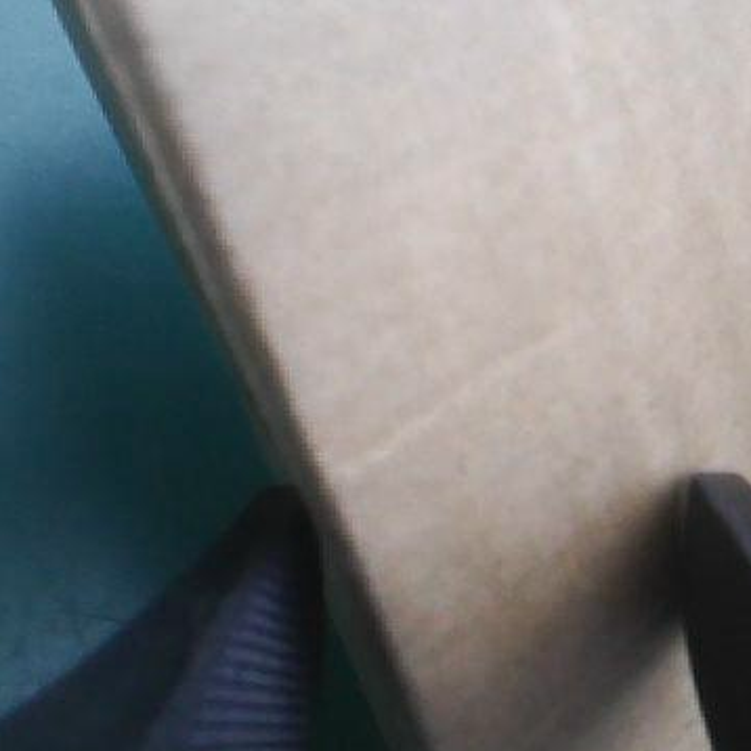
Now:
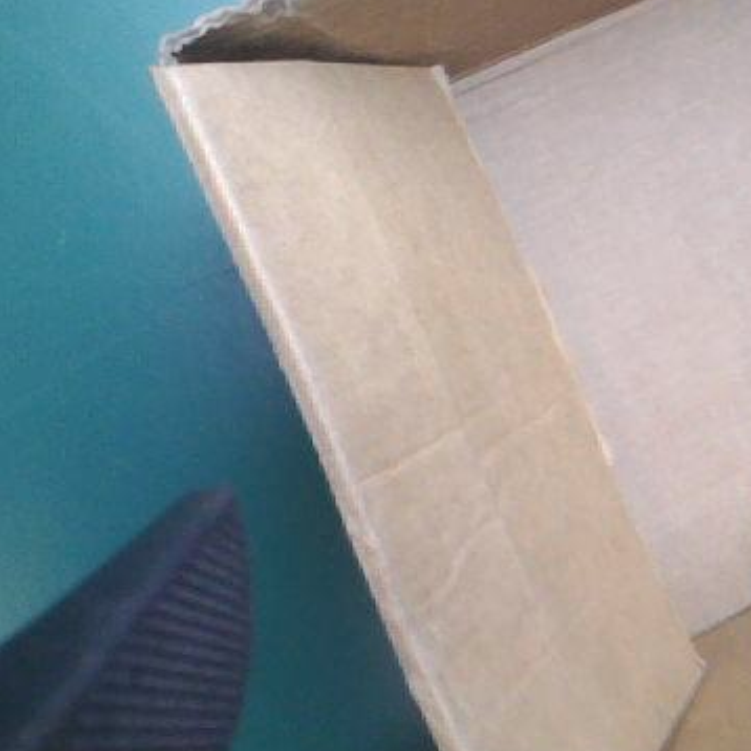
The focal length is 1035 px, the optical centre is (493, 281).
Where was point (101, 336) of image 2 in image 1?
out of view
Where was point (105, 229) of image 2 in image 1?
out of view
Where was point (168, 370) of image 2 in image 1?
out of view
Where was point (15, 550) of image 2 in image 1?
out of view
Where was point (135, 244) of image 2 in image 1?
out of view
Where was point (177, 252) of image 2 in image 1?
out of view
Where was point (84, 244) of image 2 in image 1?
out of view
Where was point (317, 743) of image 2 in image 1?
out of view
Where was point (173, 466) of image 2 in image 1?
out of view
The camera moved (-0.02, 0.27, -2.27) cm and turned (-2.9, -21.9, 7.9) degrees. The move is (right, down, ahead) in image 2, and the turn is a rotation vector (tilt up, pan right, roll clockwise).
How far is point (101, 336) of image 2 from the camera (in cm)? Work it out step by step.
In image 1: out of view, so can't triangulate
Depth by eye ≈ 31.0 cm
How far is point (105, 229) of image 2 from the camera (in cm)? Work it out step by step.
In image 1: out of view, so can't triangulate
Depth by eye ≈ 31.0 cm
